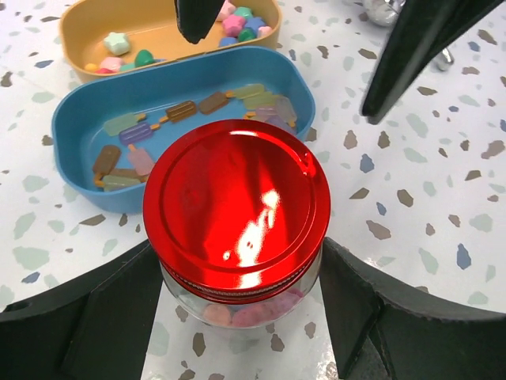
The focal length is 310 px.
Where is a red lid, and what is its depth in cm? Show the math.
Position in the image: (238, 195)
Opposite edges: (156, 251), (321, 168)
Apparent size = √((321 − 156)² + (251 − 168)²) = 185 px
True size ≈ 6.0 cm
Distance from the camera = focal length × true size / apparent size = 310 × 6.0 / 185 = 10.1 cm
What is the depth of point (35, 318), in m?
0.060
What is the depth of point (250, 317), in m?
0.106
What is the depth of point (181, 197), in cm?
10.0
